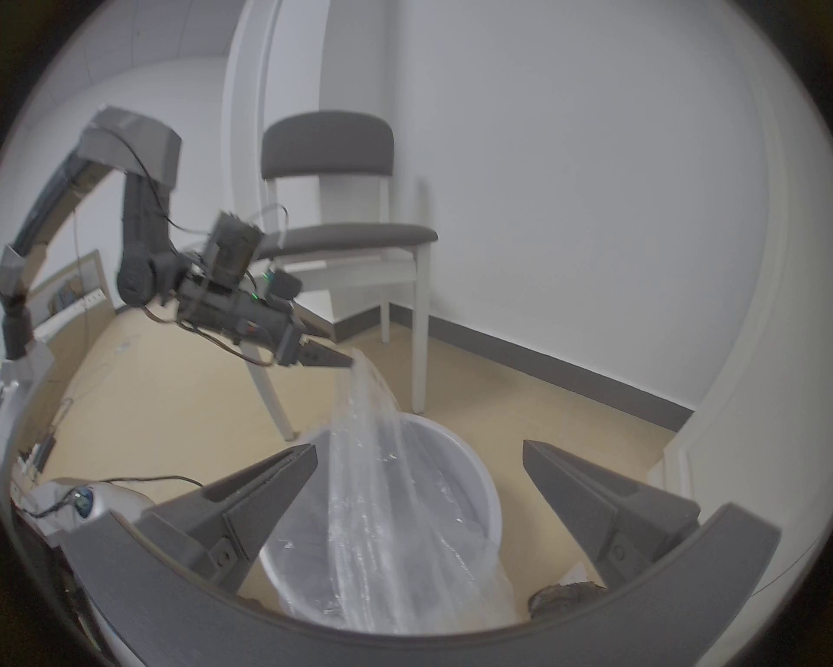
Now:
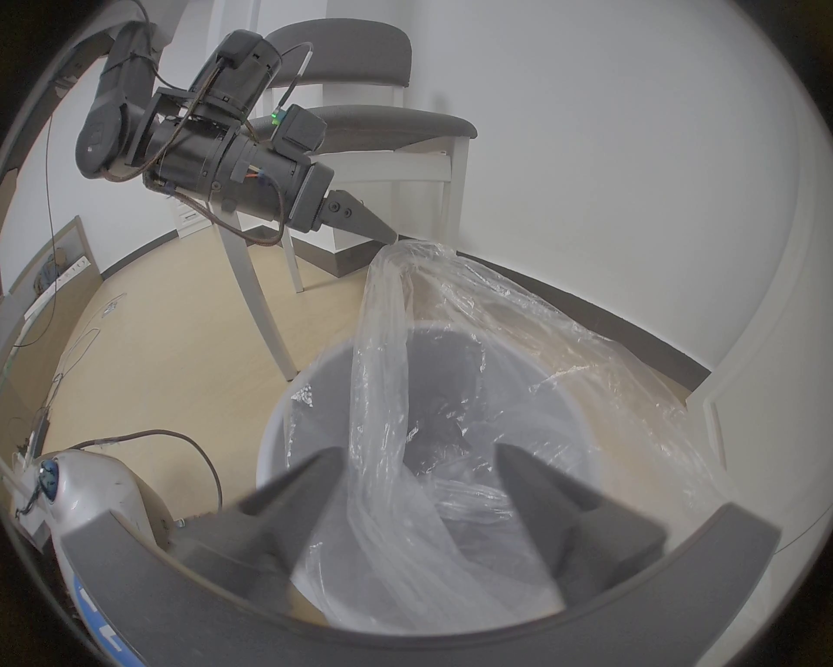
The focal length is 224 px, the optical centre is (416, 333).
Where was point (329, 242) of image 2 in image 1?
[328, 313]
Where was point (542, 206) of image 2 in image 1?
[514, 278]
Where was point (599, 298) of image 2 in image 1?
[574, 357]
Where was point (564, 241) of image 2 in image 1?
[536, 308]
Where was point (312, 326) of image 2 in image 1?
[310, 391]
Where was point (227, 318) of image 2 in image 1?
[234, 377]
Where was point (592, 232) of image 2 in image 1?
[561, 298]
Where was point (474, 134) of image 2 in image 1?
[435, 238]
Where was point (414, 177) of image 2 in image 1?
[385, 281]
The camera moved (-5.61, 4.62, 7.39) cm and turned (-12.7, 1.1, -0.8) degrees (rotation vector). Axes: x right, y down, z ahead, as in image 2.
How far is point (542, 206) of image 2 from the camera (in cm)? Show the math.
Same point in image 1: (514, 278)
Lens distortion: too large to triangulate
Depth ≈ 50.3 cm
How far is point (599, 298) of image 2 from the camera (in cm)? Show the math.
Same point in image 1: (574, 357)
Lens distortion: too large to triangulate
Depth ≈ 52.3 cm
